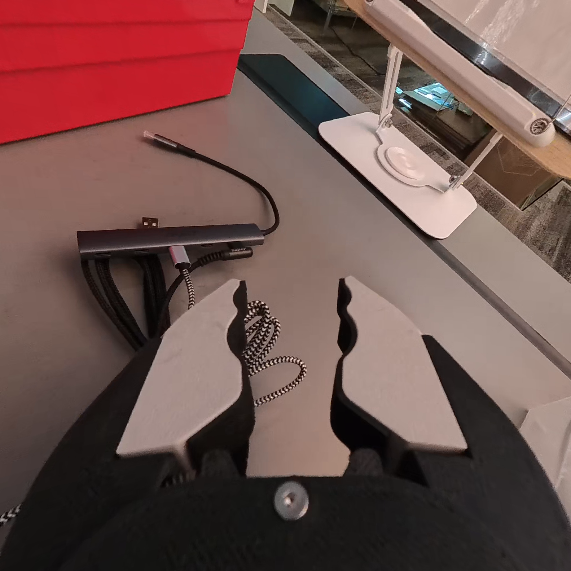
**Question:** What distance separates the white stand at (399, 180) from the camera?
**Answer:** 15.4 inches

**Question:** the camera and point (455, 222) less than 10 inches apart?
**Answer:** nope

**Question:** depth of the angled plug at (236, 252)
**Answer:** 8.4 inches

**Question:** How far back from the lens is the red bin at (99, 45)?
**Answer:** 9.0 inches

